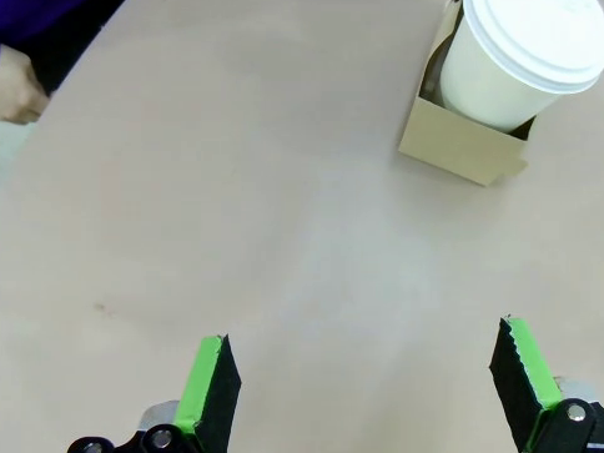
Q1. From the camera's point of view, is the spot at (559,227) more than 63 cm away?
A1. no

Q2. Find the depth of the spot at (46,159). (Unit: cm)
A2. Its depth is about 39.5 cm.

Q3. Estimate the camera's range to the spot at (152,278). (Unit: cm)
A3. It's about 35.9 cm away.

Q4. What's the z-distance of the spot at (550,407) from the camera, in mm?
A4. Estimated at 88 mm.

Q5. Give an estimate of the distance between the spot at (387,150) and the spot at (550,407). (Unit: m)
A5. Close to 0.306 m.

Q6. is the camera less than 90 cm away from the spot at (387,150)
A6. yes

